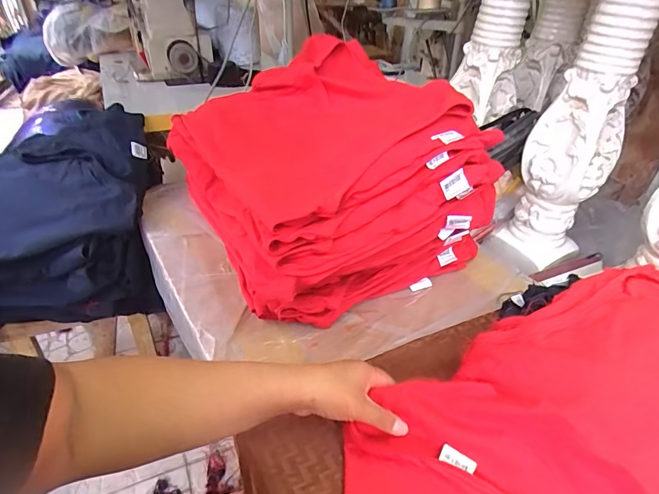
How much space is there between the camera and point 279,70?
2.319 ft

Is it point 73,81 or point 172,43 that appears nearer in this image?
point 172,43

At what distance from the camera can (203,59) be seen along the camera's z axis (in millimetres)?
1058

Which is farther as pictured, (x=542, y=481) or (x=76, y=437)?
(x=542, y=481)

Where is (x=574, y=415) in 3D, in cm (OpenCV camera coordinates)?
(21.3, 14.7, 35.3)

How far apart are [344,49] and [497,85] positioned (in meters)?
0.287

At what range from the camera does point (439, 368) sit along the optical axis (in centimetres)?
50.2

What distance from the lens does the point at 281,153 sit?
1.937 feet

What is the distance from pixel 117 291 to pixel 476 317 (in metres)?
0.626

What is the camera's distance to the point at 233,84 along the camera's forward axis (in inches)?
41.23

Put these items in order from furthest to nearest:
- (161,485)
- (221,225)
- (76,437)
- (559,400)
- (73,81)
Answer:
(73,81) > (161,485) > (221,225) > (559,400) > (76,437)

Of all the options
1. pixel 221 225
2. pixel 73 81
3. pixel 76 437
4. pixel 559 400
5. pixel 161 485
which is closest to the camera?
pixel 76 437

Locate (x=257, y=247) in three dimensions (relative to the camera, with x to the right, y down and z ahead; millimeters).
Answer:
(-85, 1, 479)

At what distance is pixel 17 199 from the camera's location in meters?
0.754

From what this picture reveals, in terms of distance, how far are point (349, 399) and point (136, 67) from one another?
1061 mm

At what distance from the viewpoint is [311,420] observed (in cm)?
42.5

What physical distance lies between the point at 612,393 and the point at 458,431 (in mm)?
139

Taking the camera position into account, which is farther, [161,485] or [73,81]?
[73,81]

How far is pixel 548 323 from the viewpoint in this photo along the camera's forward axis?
419mm

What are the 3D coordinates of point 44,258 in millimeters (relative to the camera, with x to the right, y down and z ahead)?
(-493, 19, 704)

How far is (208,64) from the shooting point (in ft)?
3.495

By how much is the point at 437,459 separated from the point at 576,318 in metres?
0.199

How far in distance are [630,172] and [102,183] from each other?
4.422 feet
